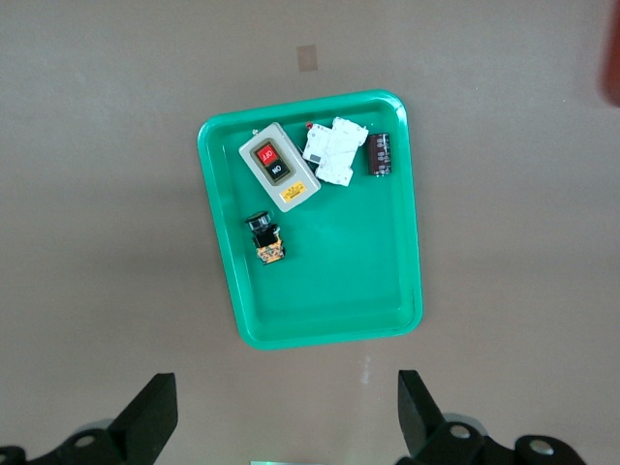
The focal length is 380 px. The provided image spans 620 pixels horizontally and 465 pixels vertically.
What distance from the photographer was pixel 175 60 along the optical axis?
474 mm

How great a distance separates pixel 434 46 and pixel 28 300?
0.685 meters

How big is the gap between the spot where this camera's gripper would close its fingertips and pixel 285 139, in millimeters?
345

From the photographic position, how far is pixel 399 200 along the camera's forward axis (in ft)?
1.645

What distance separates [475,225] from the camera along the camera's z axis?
0.513 m

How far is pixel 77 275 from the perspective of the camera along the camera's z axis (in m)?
0.559

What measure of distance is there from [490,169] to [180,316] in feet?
1.606

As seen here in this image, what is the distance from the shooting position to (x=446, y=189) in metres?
0.502

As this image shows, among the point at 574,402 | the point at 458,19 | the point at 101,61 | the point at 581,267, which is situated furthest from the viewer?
the point at 574,402

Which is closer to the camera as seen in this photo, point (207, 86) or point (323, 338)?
point (207, 86)

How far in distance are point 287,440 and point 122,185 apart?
478 mm

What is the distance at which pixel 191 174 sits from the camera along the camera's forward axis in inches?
20.14

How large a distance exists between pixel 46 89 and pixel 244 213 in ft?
0.998

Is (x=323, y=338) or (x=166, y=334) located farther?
(x=166, y=334)

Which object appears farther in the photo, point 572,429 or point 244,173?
point 572,429

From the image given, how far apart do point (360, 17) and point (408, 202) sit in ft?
0.769

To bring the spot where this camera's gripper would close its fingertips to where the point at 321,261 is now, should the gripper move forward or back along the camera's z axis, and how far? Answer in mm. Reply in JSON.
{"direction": "forward", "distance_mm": 370}

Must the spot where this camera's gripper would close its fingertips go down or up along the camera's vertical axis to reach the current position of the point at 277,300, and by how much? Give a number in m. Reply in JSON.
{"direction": "down", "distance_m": 0.032}

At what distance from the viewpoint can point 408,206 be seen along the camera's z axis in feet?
1.615

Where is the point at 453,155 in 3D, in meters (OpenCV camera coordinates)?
(0.184, -0.106, 0.490)

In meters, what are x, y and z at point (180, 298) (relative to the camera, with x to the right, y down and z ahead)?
(-0.198, 0.093, 0.562)

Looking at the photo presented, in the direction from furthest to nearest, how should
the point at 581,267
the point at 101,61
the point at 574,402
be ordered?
the point at 574,402
the point at 581,267
the point at 101,61

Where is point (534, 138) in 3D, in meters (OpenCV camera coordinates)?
(0.285, -0.127, 0.479)

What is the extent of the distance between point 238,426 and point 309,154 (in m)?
0.461

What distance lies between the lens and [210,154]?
1.591 feet

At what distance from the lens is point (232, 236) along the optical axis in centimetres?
51.1

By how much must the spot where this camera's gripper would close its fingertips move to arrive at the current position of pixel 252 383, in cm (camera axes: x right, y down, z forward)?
(-8.6, 17.1, 43.1)
